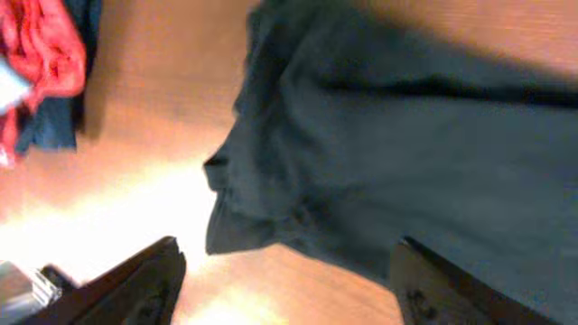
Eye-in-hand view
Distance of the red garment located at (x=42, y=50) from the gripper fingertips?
39.8 cm
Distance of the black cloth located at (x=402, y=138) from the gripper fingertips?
12.3 cm
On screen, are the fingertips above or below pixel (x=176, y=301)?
above
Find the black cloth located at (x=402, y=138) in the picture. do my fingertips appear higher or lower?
lower
